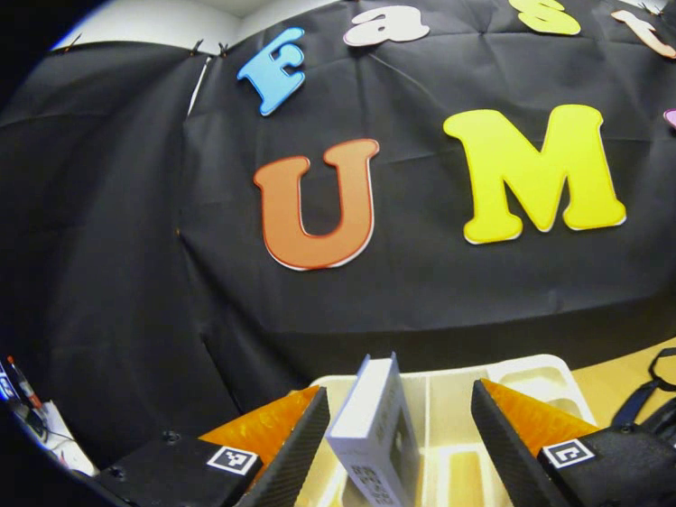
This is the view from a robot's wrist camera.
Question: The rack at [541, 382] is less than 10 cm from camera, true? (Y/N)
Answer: N

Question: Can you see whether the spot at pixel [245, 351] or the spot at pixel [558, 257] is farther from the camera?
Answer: The spot at pixel [245, 351]

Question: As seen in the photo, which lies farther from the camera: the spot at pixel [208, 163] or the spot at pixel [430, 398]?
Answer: The spot at pixel [208, 163]

